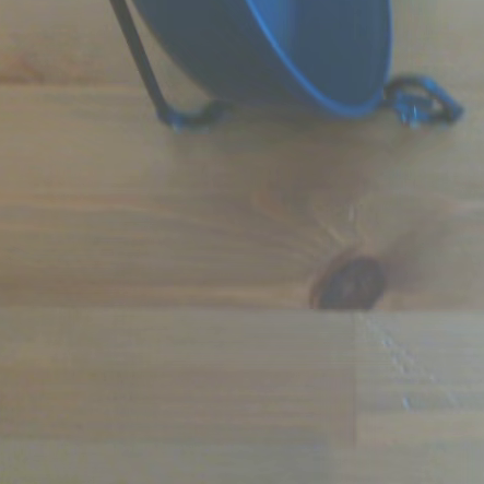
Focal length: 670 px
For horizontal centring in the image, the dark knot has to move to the left.
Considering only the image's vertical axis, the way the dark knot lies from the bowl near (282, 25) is down.
